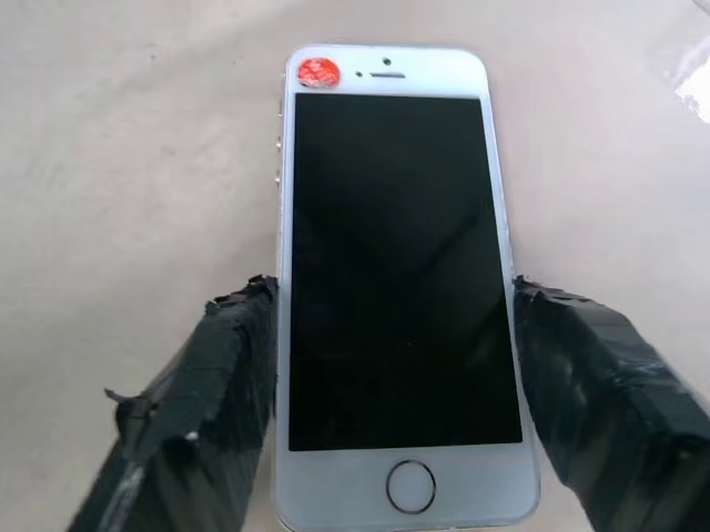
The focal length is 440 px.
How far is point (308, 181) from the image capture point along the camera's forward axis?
0.359 ft

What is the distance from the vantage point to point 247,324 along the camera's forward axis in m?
0.075

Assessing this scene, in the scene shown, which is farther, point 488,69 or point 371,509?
point 488,69

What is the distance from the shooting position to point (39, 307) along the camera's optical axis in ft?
0.341

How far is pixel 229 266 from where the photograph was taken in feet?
0.353

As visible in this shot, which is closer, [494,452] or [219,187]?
[494,452]

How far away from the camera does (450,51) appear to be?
125 mm

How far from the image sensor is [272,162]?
117mm

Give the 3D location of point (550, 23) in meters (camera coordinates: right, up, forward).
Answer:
(0.063, 0.075, 0.134)

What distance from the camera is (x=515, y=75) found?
0.421ft

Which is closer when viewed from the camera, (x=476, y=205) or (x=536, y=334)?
(x=536, y=334)

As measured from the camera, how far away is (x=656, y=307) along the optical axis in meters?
0.108

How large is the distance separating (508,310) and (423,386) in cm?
2.6

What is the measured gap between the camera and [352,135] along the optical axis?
11.4 centimetres

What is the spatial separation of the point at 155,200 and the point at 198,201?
0.011 m

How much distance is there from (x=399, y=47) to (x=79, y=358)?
0.116 meters

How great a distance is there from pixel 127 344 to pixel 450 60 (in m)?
0.113

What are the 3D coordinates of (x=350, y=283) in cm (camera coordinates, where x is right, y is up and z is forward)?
(0.0, -0.4, 10.1)

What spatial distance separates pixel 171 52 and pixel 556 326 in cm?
12.6

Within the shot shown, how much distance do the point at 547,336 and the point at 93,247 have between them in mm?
106

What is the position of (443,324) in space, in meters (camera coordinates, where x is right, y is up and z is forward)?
(0.021, -0.013, 0.099)
